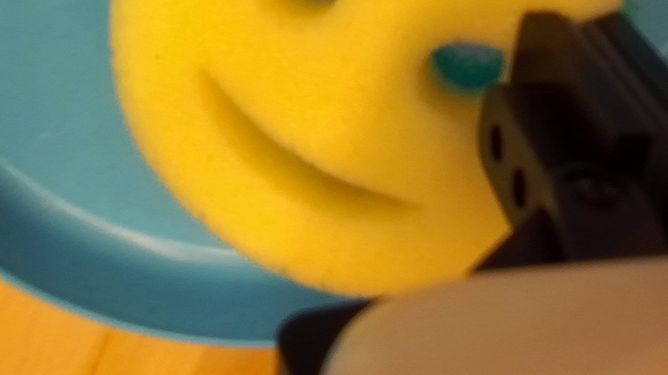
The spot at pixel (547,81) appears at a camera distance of 14.3 cm.
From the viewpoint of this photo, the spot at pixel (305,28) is 15.5 cm away.
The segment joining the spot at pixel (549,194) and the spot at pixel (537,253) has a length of 0.8 cm.
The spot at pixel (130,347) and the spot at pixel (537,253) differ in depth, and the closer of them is the spot at pixel (537,253).
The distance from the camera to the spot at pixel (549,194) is 11.6 cm.
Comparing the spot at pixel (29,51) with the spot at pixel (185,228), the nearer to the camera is the spot at pixel (29,51).
